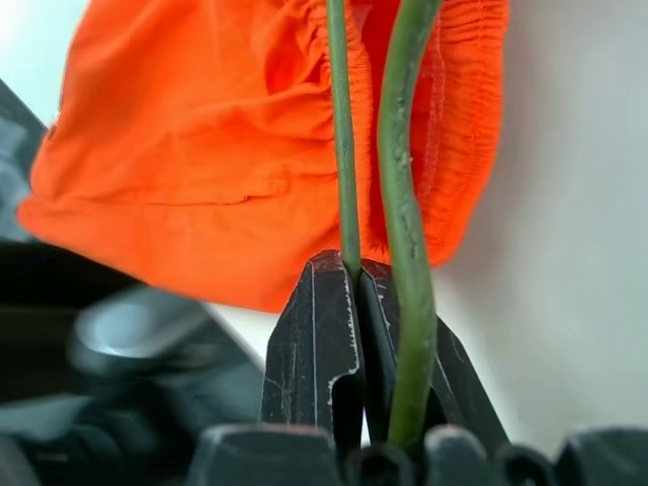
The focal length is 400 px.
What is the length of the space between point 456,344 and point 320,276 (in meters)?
0.026

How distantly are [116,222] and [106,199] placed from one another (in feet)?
0.125

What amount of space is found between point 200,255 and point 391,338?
15.4 centimetres

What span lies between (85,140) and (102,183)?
34mm

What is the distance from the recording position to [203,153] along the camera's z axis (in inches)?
8.01

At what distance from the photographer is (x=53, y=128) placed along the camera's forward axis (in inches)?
9.53

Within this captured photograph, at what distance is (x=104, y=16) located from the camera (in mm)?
215

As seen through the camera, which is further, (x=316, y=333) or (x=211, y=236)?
(x=211, y=236)

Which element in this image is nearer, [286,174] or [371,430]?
[371,430]

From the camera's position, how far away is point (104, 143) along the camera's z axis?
0.238 metres

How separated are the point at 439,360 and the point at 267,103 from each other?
14.1cm

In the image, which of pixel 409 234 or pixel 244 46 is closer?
pixel 409 234

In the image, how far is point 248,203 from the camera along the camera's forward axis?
191 mm

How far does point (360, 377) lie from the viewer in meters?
0.057

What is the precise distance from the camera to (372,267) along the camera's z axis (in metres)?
0.076

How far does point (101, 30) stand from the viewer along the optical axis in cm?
21.7

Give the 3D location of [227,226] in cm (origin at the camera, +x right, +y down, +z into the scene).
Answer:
(-4.5, -0.8, 19.5)

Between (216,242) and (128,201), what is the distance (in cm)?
7.2

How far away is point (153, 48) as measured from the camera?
0.215 m

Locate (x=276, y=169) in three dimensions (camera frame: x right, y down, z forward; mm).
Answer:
(-19, -33, 180)

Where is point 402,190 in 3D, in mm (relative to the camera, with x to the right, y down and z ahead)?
(12, -8, 59)
